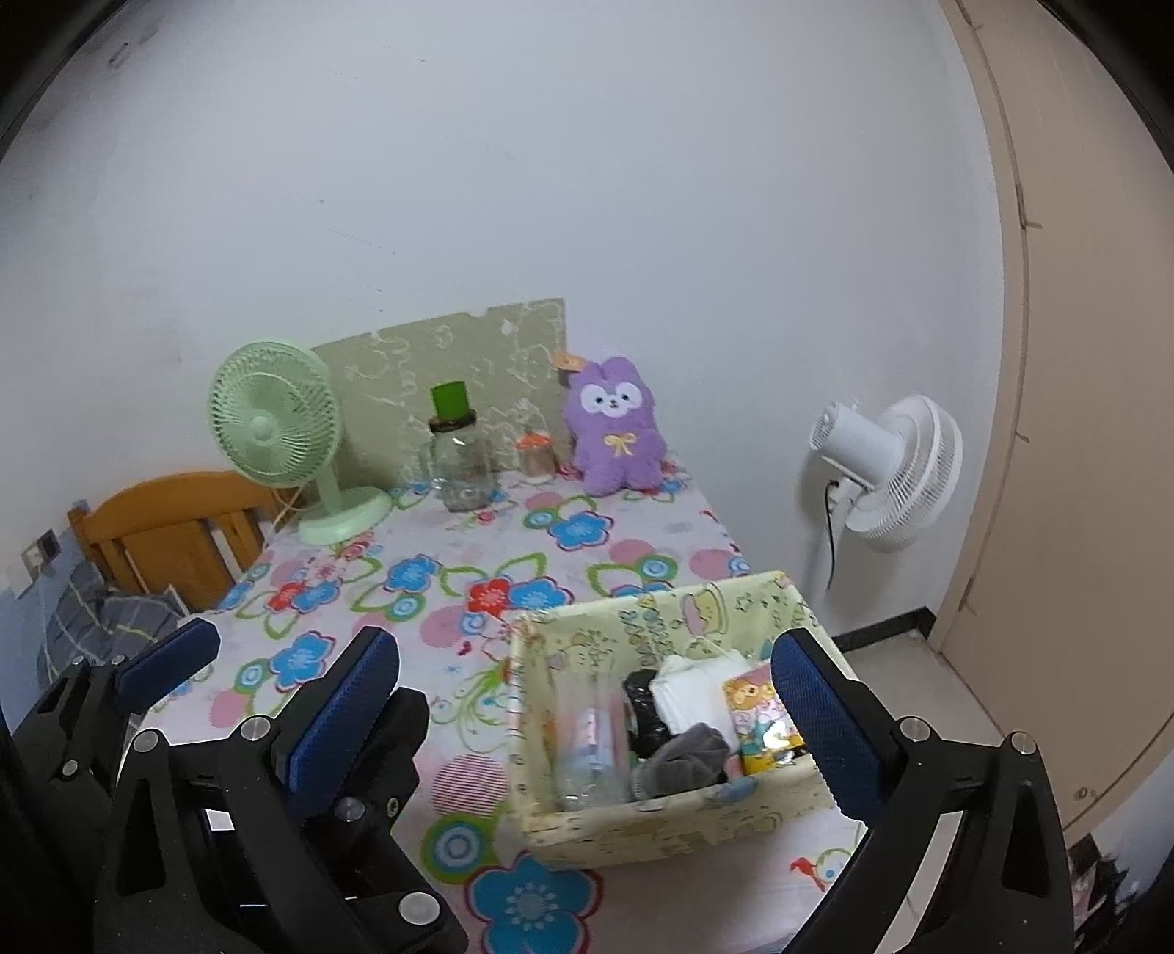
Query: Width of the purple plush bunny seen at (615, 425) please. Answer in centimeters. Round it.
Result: 13 cm.
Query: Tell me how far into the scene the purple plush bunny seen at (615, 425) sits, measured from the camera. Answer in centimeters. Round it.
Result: 64 cm.
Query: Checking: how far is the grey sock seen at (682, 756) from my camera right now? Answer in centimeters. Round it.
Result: 20 cm.
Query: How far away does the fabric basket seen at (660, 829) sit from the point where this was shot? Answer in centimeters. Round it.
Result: 17 cm.
